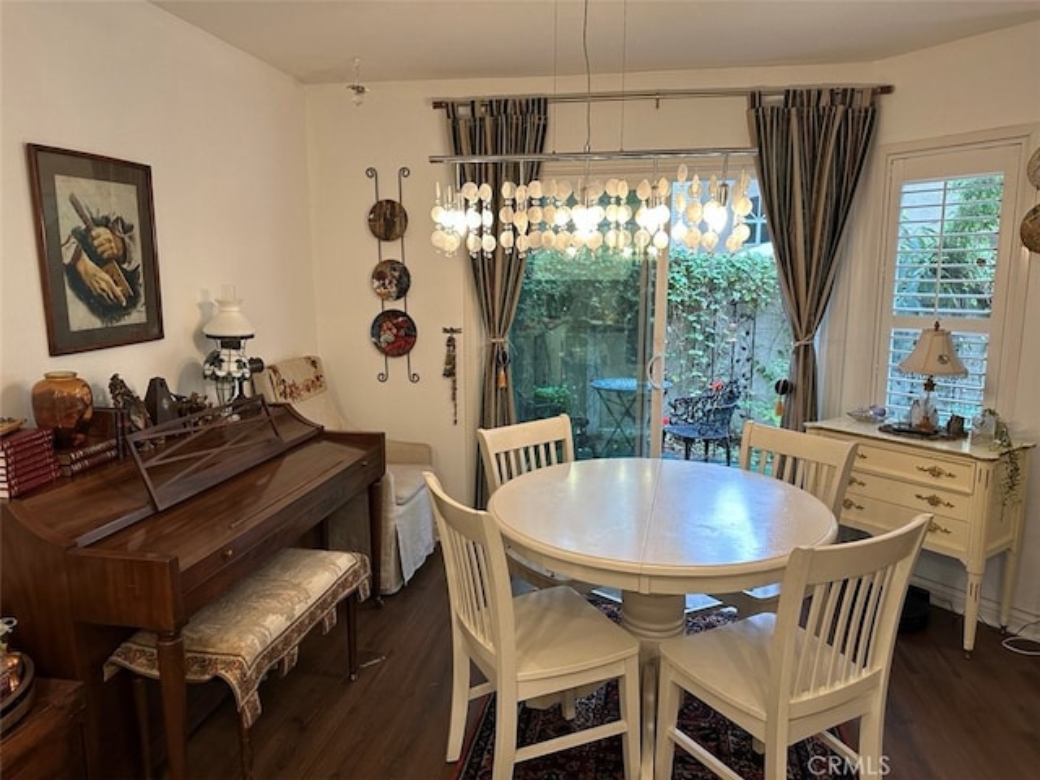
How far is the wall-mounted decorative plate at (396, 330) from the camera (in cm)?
410.5
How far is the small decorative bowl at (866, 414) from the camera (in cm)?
341.4
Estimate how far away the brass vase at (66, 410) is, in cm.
216.6
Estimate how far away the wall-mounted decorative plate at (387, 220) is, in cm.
398.2
